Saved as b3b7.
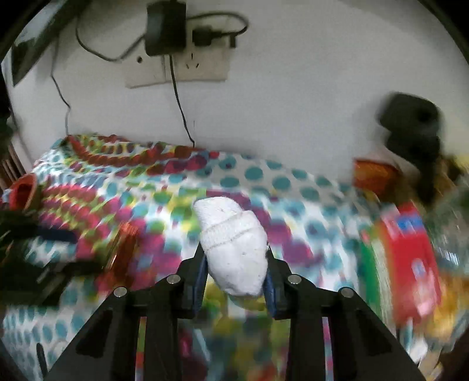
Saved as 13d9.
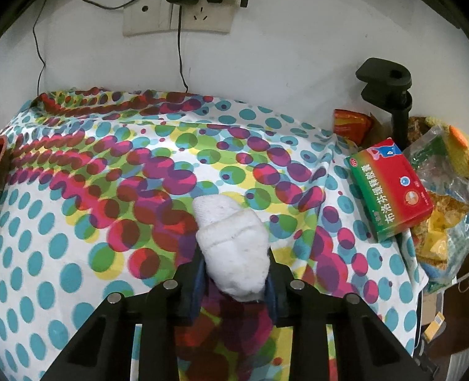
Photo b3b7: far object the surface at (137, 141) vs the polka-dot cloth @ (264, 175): The surface at (137, 141)
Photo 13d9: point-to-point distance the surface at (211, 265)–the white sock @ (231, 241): 17 millimeters
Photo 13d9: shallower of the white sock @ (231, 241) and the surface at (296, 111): The white sock @ (231, 241)
